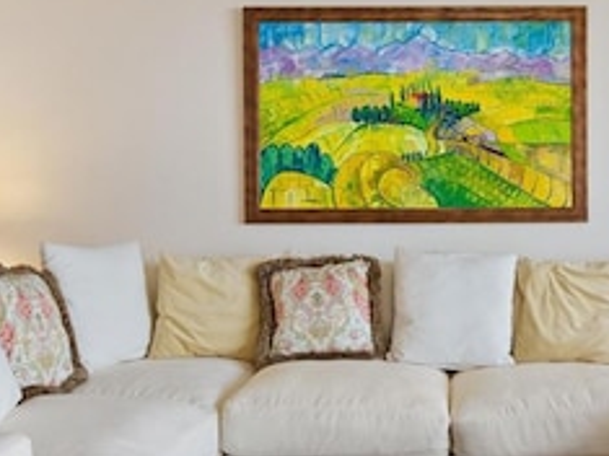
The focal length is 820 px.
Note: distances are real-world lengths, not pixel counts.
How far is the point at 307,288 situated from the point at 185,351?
23.0 inches

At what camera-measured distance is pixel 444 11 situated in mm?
3707

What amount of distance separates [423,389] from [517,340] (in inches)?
26.0

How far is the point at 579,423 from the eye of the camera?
8.87 ft

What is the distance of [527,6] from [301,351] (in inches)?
73.2

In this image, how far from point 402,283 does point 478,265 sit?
0.33 m

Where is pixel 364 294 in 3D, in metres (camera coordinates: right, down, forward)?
(0.27, 0.28, 3.51)

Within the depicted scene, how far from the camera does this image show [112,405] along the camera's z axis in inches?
112

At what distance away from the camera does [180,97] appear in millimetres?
3961

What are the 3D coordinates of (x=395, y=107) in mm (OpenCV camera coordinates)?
(430, -560, 3771)

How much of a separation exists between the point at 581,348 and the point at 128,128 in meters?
2.28

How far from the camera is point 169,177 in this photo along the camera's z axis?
4.00m

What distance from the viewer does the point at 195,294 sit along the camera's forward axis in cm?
367

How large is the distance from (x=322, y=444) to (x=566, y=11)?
221 centimetres

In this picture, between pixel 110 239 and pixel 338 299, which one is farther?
pixel 110 239

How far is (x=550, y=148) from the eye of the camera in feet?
12.1

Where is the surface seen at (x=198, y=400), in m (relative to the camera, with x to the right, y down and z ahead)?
(-0.35, 0.60, 3.02)

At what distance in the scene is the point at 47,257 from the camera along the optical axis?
3.57m

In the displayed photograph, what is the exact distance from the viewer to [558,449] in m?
2.72
